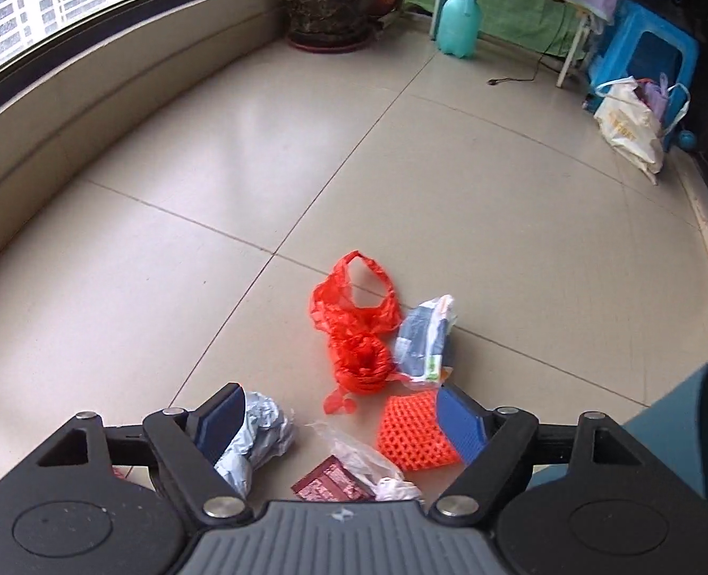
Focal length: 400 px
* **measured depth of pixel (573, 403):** 17.3 inches
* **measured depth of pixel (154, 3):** 23.6 inches
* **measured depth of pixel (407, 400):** 15.3 inches
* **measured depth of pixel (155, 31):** 24.0 inches
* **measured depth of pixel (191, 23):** 27.1 inches
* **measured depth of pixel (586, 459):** 2.7 inches
